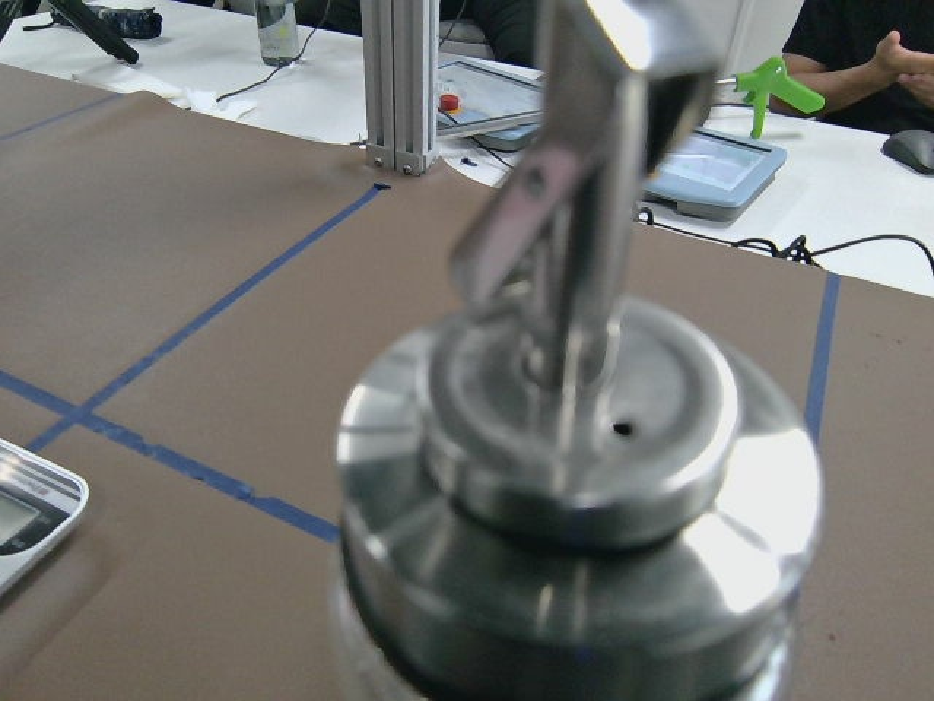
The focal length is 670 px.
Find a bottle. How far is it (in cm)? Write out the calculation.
Pixel: (283, 40)
Edge pixels: (259, 34), (295, 30)
Size in pixels = √((295 − 259)² + (34 − 30)²) = 36 px
Physical size ≈ 6.5 cm
Depth = focal length × physical size ÷ size in pixels = 670 × 6.5 ÷ 36 = 121.0 cm
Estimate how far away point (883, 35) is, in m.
1.220
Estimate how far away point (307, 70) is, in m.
1.216
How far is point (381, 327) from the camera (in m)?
0.475
